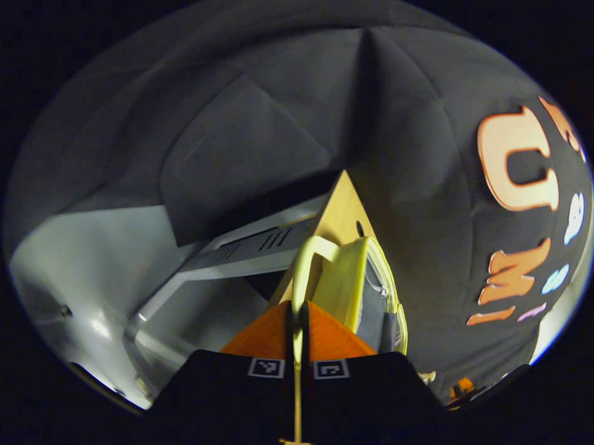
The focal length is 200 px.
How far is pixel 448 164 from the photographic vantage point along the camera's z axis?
13.41 inches

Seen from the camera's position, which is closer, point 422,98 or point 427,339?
point 422,98

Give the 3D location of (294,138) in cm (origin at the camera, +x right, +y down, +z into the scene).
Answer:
(-0.7, -22.4, 42.8)

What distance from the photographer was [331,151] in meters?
0.440

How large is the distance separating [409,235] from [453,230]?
14.0 centimetres

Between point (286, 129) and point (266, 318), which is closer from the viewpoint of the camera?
point (266, 318)

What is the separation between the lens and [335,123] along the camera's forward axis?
39.3 centimetres

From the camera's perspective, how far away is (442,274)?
20.68 inches

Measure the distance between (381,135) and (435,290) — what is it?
0.652 metres

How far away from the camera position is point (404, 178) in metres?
0.424

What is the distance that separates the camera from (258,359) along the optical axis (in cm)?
6.3

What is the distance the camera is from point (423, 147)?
1.148 feet

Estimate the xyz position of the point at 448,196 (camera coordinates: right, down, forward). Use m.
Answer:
(0.377, -0.075, 0.384)

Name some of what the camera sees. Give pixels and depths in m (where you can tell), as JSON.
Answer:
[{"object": "suitcase", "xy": [359, 290], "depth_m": 0.173}, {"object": "table", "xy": [339, 210]}]

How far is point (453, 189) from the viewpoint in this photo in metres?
0.365

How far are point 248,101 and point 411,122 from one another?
374mm

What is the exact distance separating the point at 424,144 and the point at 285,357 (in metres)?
0.483

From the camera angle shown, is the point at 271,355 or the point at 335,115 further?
the point at 335,115
